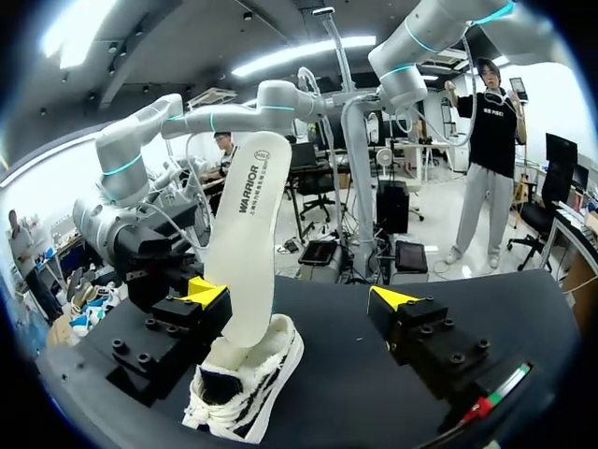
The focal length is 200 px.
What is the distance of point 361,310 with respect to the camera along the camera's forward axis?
12.26 inches

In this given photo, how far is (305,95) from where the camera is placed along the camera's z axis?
2.164 ft

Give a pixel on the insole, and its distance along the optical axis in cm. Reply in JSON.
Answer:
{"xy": [244, 253], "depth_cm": 19.6}

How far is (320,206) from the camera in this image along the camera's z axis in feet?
8.84

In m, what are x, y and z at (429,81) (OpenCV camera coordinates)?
(3.581, -3.850, 3.604)

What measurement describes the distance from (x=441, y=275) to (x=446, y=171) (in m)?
3.74

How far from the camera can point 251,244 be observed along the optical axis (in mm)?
197

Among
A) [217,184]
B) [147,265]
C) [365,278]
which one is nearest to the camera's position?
[147,265]

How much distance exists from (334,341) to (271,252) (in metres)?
0.19

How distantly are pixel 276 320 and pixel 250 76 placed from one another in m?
4.83

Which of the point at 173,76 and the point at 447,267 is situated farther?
the point at 173,76

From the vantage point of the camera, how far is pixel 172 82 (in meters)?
3.02

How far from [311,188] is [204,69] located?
3.67m

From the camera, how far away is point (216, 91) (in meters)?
3.43

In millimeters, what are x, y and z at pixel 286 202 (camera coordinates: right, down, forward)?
(-256, -309, 3484)

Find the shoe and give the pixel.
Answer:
(248, 388)

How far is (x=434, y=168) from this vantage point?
395.7 centimetres

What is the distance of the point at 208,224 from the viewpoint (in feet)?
6.60

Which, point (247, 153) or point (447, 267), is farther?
point (447, 267)
